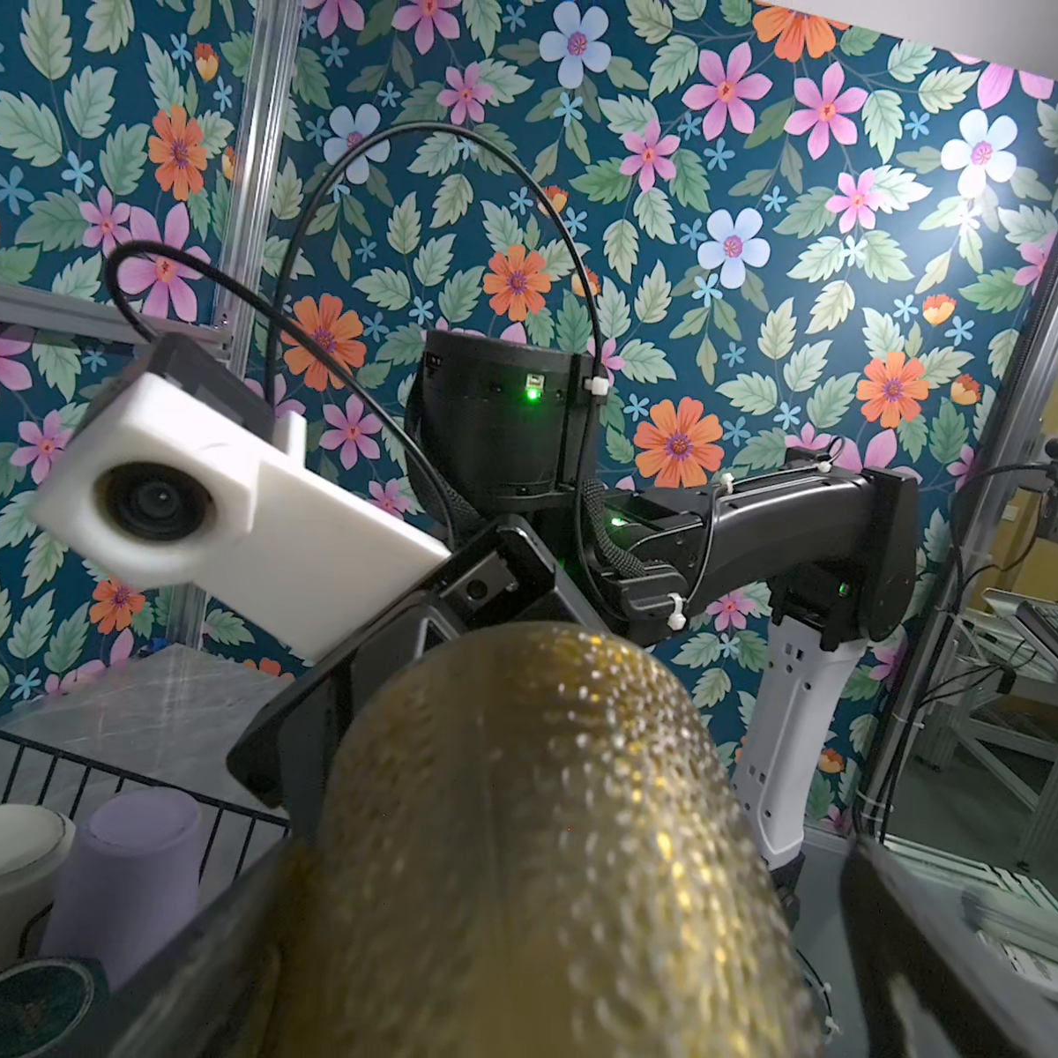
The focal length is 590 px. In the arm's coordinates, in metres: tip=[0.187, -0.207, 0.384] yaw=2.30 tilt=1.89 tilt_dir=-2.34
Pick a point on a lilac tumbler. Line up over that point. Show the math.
Lilac tumbler: pixel (125, 901)
Spot straight below the gripper: (588, 867)
Offset right in the picture ≈ -0.209 m
Offset up in the picture ≈ 0.209 m (measured in the arm's xy plane; from this camera angle, the point appears below the landing spot)
Picture right, in the arm's axes = (cos(yaw), sin(yaw)) = (cos(2.30), sin(2.30)) = (-0.666, 0.746)
Picture up, in the arm's axes = (-sin(yaw), cos(yaw)) = (-0.746, -0.666)
Move = offset right * picture right + offset up * picture up = -0.209 * (-0.666, 0.746) + 0.209 * (-0.746, -0.666) = (-0.017, -0.295) m
Goal = tip + move = (0.187, -0.207) + (-0.017, -0.295) = (0.170, -0.502) m
Length of the move = sqrt((-0.017)^2 + (-0.295)^2) = 0.295 m
Lined up already (within 0.02 m)? 0.295 >= 0.02, so no
